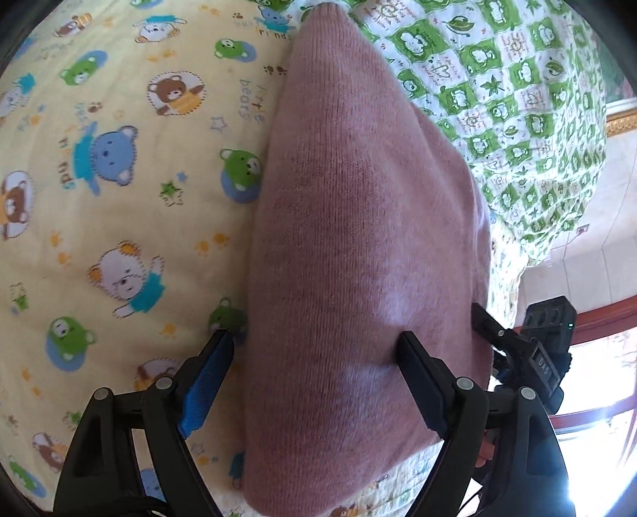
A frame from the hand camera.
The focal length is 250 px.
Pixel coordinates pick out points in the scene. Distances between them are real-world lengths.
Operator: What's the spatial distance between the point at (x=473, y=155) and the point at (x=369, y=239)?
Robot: ~331 millimetres
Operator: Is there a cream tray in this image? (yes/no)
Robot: no
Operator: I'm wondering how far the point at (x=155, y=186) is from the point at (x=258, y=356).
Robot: 89 millimetres
